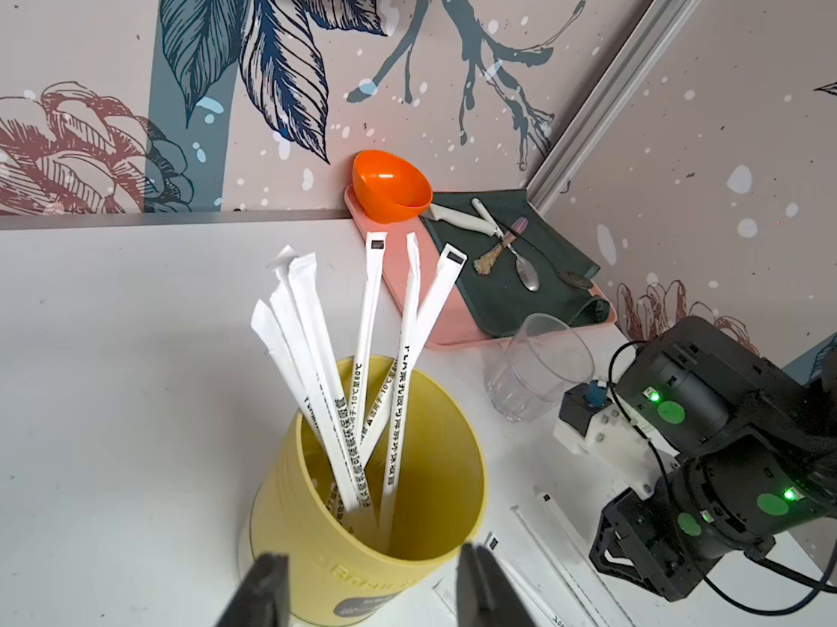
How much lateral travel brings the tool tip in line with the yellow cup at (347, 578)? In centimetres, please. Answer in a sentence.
The lateral offset of the yellow cup at (347, 578) from the gripper fingertips is 1.5 centimetres to the left.
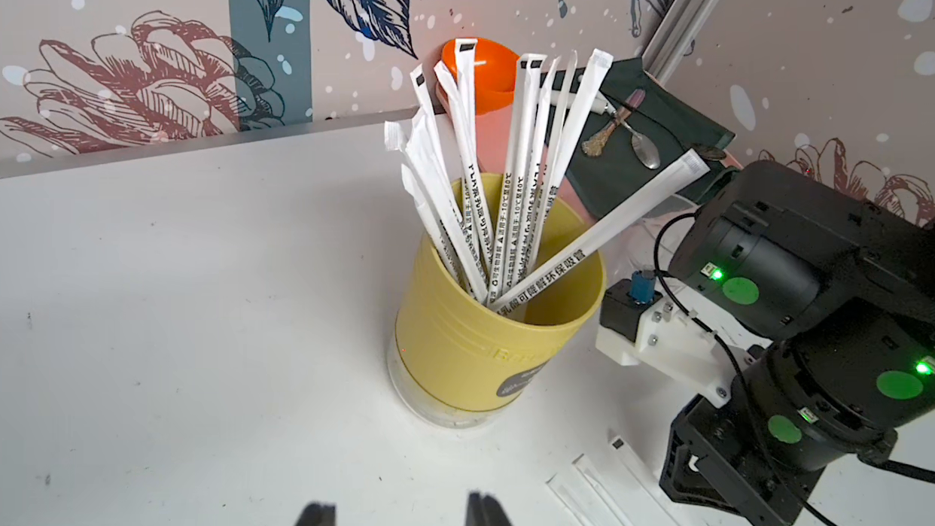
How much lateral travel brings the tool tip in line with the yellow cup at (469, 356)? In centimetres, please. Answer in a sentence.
The lateral offset of the yellow cup at (469, 356) from the gripper fingertips is 4.1 centimetres to the right.
